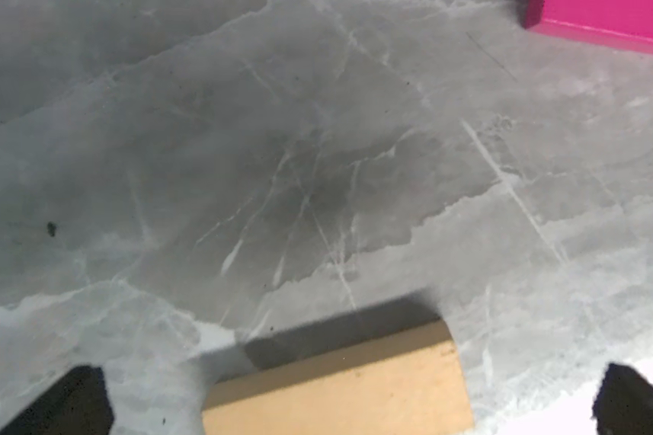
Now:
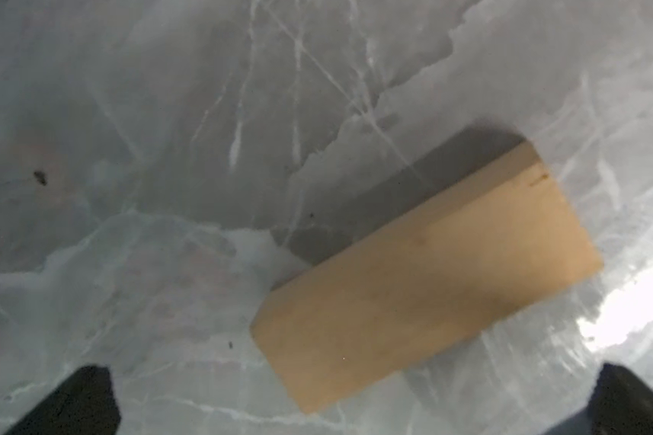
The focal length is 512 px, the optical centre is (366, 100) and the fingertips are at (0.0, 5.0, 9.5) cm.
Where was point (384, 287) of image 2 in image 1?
[318, 403]
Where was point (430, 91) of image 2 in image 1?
[387, 263]
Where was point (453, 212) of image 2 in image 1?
[386, 359]
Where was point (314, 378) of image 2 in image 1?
out of view
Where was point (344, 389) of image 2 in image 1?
out of view
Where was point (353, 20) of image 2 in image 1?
[349, 196]
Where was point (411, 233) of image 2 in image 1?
[352, 366]
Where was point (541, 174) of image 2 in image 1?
[450, 348]
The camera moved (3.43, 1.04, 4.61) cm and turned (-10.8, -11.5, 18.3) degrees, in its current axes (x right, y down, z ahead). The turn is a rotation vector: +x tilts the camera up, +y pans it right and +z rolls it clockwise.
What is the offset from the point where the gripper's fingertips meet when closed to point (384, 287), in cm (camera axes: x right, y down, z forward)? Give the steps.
Match in image 1: (318, 403)
Lens distortion: small
Without the rotation = (318, 403) rotated by (10.8, 11.5, -18.3) degrees = (496, 274)
Parallax in x = 496 − 384 = 112 px
Pixels from centre = 496 − 366 = 130 px
Depth = (focal length × move right − pixels from centre × move ahead) ÷ parallax = (512 × 3.43 − 130 × 4.61) ÷ 112 = (1756.16 − 599.3) ÷ 112 = 1156.86 ÷ 112 = 10.3 cm
Right of the camera ≈ 0.4 cm
Down from the camera ≈ 3.6 cm
Offset = (right, down, depth) − fingertips = (0.4, 3.6, 10.3) − (0.0, 5.0, 9.5) = (0.4, -1.4, 0.8) cm
Between the fingers? maybe
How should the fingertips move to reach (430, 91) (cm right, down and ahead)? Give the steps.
Match in image 1: (387, 263)
Lens distortion: small
Without the rotation = (387, 263) rotated by (10.8, 11.5, -18.3) degrees = (523, 136)
Parallax in x = 523 − 430 = 93 px
Pixels from centre = 523 − 366 = 157 px
Depth = (focal length × move right − pixels from centre × move ahead) ÷ parallax = (512 × 3.43 − 157 × 4.61) ÷ 93 = (1756.16 − 723.77) ÷ 93 = 1032.39 ÷ 93 = 11.1 cm
Right of the camera = (x − centre x) × depth ÷ focal length = (430 − 366) × 11.1 ÷ 512 = 1.4 cm
Down from the camera = (y − centre y) × depth ÷ focal length = (91 − 100) × 11.1 ÷ 512 = -0.2 cm
Offset = (right, down, depth) − fingertips = (1.4, -0.2, 11.1) − (0.0, 5.0, 9.5) = (1.4, -5.2, 1.6) cm
Between the fingers? no
